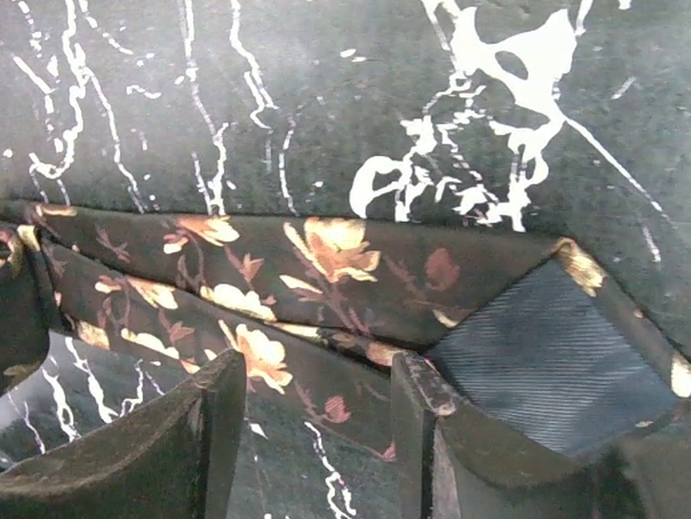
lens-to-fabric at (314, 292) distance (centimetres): 19
